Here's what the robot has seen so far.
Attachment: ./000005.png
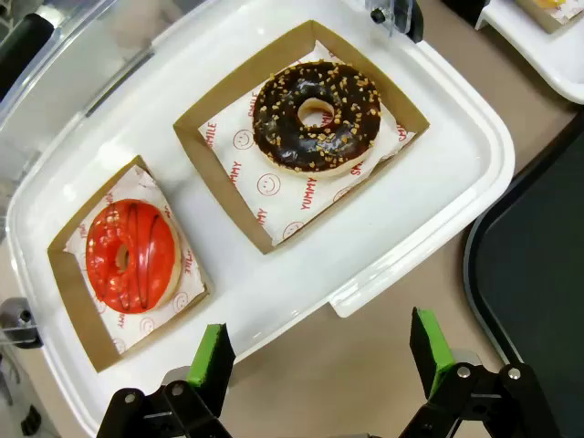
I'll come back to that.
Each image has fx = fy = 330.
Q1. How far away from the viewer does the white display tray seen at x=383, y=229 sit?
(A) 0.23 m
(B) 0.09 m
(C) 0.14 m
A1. A

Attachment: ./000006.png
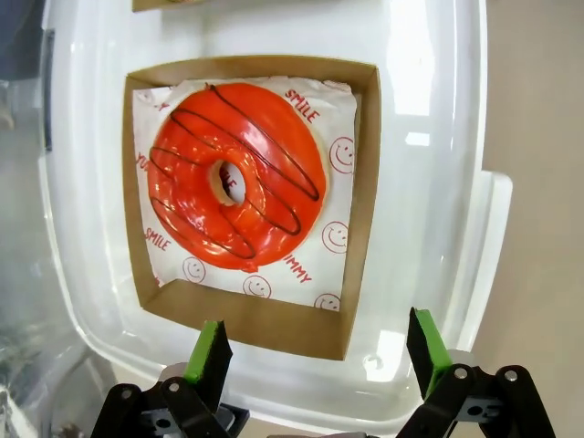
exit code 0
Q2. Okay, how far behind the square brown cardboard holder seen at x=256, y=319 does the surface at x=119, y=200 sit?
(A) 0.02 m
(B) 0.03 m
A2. B

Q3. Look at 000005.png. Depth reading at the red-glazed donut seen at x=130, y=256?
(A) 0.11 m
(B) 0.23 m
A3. B

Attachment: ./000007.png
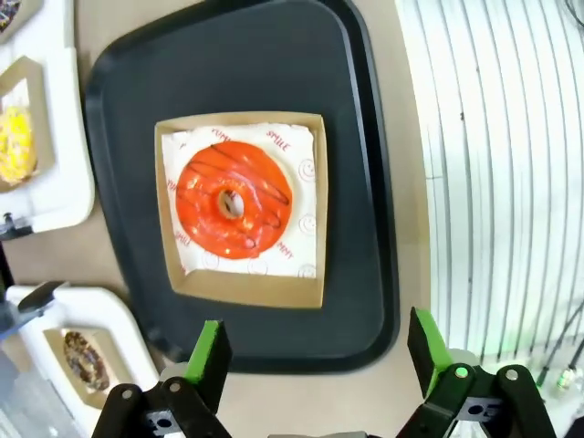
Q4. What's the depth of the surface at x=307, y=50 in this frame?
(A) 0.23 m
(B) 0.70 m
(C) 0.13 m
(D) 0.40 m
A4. A

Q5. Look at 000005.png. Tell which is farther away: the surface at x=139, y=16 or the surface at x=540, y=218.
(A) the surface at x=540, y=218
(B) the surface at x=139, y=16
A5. B

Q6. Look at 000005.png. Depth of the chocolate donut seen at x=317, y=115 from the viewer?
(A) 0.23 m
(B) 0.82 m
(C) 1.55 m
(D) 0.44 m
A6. A

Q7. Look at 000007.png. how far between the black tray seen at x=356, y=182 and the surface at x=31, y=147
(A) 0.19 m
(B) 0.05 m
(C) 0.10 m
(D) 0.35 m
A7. D

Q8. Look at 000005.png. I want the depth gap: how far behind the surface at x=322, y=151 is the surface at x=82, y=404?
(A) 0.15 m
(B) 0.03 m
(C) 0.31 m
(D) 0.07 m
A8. B

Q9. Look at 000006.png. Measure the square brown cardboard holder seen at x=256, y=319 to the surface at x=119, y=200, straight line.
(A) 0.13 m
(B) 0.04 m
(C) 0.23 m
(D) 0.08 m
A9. A

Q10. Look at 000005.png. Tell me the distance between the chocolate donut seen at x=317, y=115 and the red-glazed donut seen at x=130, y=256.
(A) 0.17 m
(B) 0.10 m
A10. A

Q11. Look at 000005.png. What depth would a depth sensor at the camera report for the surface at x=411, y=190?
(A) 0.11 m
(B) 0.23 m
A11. B

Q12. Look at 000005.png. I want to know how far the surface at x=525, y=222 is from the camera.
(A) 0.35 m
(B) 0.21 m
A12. B

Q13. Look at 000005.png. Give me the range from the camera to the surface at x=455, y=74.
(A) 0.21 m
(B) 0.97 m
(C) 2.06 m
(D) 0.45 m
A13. A

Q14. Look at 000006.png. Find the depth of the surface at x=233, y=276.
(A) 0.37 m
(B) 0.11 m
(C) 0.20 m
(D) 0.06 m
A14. C

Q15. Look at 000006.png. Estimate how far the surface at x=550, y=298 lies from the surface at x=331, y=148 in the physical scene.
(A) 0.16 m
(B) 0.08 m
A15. A

